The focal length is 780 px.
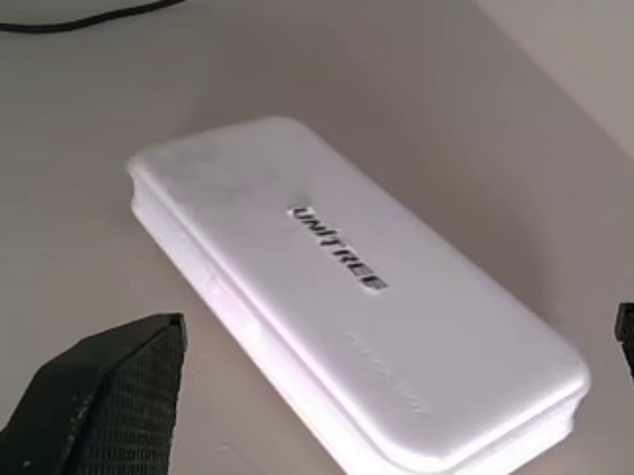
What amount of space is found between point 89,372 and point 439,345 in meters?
0.19

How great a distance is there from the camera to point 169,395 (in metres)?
0.10

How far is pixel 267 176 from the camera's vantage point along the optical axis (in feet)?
1.07

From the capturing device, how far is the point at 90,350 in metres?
0.08

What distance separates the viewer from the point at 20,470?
64 mm

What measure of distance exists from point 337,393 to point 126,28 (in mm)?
336

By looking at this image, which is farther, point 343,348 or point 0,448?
point 343,348

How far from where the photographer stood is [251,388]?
0.861 ft

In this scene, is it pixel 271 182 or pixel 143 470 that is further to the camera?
pixel 271 182

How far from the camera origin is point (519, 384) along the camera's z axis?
241mm

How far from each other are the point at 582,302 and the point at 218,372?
0.497 ft

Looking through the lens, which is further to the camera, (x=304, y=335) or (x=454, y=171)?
(x=454, y=171)

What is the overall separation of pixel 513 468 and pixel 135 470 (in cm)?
18.3

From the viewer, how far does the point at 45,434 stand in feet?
0.22

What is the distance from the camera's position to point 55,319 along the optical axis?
282 mm

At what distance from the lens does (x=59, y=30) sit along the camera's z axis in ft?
1.57

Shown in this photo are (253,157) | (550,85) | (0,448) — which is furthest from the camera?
(550,85)

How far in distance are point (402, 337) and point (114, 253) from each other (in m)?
0.13

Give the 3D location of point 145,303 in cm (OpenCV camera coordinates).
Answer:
(-6.4, 2.5, 28.9)

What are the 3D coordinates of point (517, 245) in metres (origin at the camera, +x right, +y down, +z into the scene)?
(0.089, 0.004, 0.343)

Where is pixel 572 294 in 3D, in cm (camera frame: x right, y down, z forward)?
(10.6, 2.4, 31.7)

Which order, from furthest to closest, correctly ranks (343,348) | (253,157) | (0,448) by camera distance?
1. (253,157)
2. (343,348)
3. (0,448)

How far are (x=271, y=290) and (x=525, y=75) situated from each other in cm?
29.5
